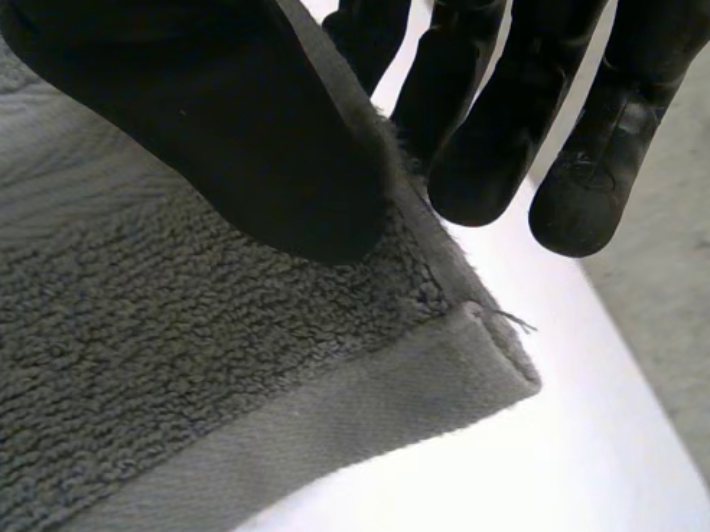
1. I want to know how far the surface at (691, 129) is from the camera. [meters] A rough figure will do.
The camera is 0.48 m from the surface at (691, 129).
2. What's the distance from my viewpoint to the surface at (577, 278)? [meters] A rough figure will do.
Depth: 0.54 m.
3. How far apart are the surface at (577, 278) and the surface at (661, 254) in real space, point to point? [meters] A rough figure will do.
0.08 m
